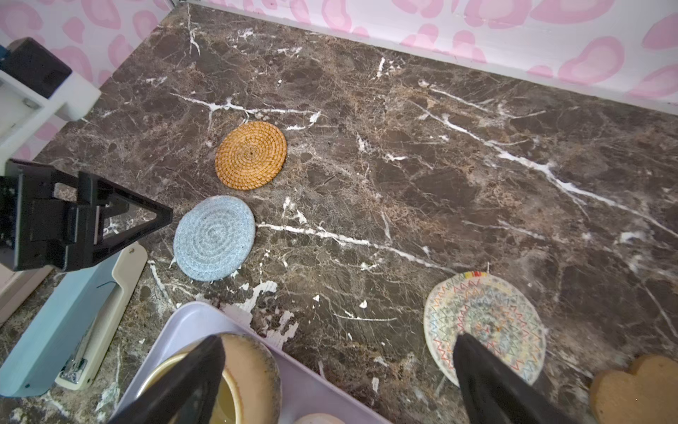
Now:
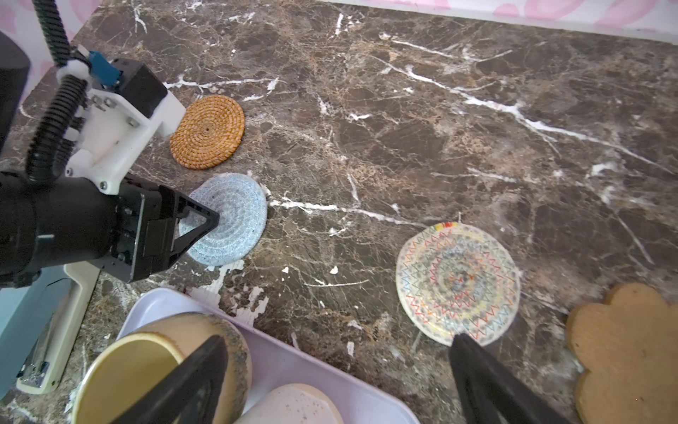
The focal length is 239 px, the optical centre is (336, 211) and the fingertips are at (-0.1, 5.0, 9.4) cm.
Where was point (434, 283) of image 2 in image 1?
[461, 330]
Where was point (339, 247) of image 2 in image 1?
[369, 282]
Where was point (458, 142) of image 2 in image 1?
[490, 193]
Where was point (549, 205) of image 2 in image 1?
[577, 267]
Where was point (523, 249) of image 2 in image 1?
[549, 307]
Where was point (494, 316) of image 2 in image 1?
[519, 371]
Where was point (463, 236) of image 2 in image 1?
[491, 287]
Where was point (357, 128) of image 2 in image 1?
[392, 169]
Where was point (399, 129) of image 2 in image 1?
[434, 174]
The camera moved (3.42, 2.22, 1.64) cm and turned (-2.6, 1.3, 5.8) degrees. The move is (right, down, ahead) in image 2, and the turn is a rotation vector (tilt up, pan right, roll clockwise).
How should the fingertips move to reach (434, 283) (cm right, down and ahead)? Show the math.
Same point in image 1: (461, 330)
Lens distortion: small
With the camera's turn undone = (461, 330) rotated by (2.6, -1.3, -5.8) degrees = (462, 303)
Disparity in x = 462 - 434 = 28 px
Pixels from centre = 462 - 336 = 126 px
Depth = (focal length * move right - pixels from centre * move ahead) / disparity = (239 * 3.42 - 126 * 1.64) / 28 = (817.38 - 206.64) / 28 = 610.74 / 28 = 21.8 cm
Right of the camera ~ 8.9 cm
Down from the camera ~ 6.1 cm
From the fingertips = (right, down, depth) - fingertips = (8.9, 6.1, 21.8) - (-0.1, 5.0, 9.4) = (9.0, 1.1, 12.4) cm
Would closing now pinch that exact spot? no
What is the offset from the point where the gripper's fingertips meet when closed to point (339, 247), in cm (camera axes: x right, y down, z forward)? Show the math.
Same point in image 1: (369, 282)
Lens distortion: small
With the camera's turn undone = (369, 282) rotated by (2.6, -1.3, -5.8) degrees = (369, 267)
Disparity in x = 369 - 339 = 30 px
Pixels from centre = 369 - 336 = 33 px
Depth = (focal length * move right - pixels from centre * move ahead) / disparity = (239 * 3.42 - 33 * 1.64) / 30 = (817.38 - 54.12) / 30 = 763.26 / 30 = 25.4 cm
Right of the camera ~ 0.3 cm
Down from the camera ~ 3.6 cm
From the fingertips = (right, down, depth) - fingertips = (0.3, 3.6, 25.4) - (-0.1, 5.0, 9.4) = (0.4, -1.4, 16.0) cm
Would closing now pinch that exact spot? no
